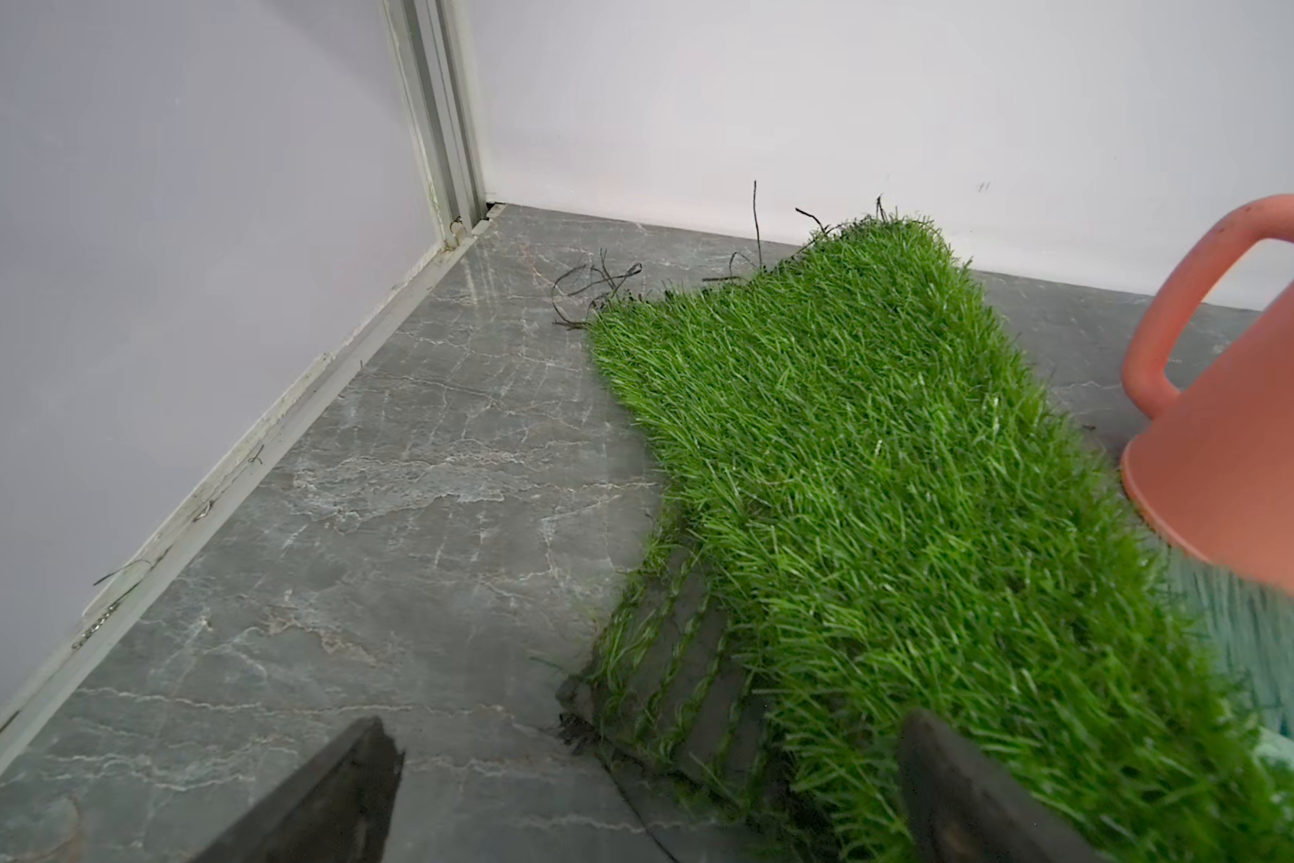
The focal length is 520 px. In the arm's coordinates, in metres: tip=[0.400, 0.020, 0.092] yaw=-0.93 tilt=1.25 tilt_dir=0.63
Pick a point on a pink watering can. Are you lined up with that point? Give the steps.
Pink watering can: at (1243, 465)
Spot straight below the gripper: (627, 837)
Gap right in the picture ≈ 0.225 m
Gap up in the picture ≈ 0.098 m
Picture right, in the arm's axes = (cos(yaw), sin(yaw)) = (cos(-0.93), sin(-0.93)) = (0.598, -0.802)
Picture up, in the arm's axes = (-sin(yaw), cos(yaw)) = (0.802, 0.598)
Move = gap right · picture right + gap up · picture up = 0.225 · (0.598, -0.802) + 0.098 · (0.802, 0.598) = (0.213, -0.122) m
Goal = tip + move = (0.400, 0.020) + (0.213, -0.122) = (0.613, -0.102) m
Distance to move = √(0.213² + (-0.122)²) = 0.245 m
Lined up (within 0.02 m)? 0.245 ≥ 0.02, so no
